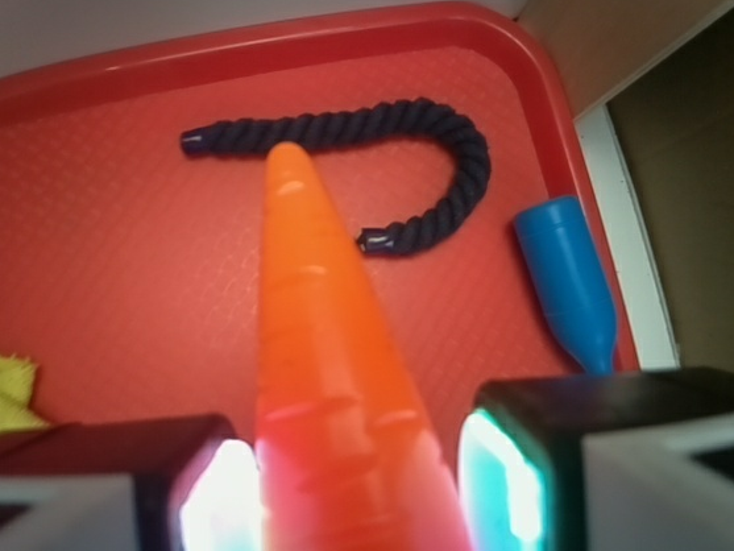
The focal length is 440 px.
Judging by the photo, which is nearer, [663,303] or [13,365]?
[13,365]

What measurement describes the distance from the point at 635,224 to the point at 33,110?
0.344 meters

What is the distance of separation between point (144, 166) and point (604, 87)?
0.780ft

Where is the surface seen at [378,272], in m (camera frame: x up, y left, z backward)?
(0.002, -0.006, -0.229)

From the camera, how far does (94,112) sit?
217 millimetres

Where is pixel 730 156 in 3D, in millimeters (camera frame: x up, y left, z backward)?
(59, -179, -203)

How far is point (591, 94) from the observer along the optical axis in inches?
8.97

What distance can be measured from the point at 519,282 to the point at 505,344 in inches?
1.39

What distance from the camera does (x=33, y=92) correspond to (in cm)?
20.5

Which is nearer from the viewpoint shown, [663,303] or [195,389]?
[195,389]

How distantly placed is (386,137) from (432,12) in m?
0.075

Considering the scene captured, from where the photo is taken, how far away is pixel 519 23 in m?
0.257

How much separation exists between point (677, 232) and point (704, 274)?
0.028 meters

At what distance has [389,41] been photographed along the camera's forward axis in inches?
9.53

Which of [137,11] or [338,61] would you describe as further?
[338,61]

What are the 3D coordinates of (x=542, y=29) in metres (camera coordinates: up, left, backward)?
(0.140, -0.099, -0.244)

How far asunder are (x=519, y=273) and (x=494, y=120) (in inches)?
3.51

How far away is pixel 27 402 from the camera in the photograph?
18.9cm

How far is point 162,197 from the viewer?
217 millimetres

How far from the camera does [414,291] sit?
0.231 m

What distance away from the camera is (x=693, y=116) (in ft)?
0.710
